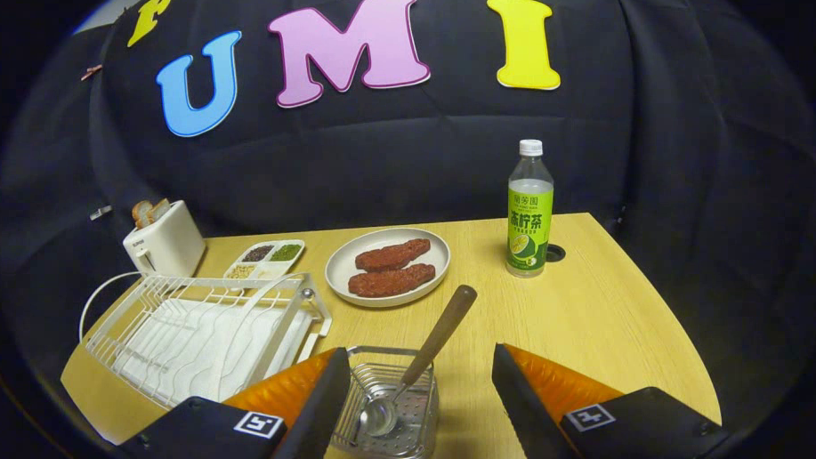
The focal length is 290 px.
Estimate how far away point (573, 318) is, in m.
0.316
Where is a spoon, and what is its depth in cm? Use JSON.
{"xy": [415, 366], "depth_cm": 18.8}
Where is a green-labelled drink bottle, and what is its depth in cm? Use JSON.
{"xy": [529, 211], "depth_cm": 35.7}
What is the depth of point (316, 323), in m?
0.365
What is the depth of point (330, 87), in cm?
53.5
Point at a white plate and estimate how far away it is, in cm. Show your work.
Location: (343, 265)
Endpoints: (327, 280), (449, 254)
Size in the image = √((449 − 327)² + (280 − 254)²) = 125 px
Actual size ≈ 20.1 cm
Distance from the camera = focal length × actual size ÷ size in the image = 290 × 20.1 ÷ 125 = 46.6 cm
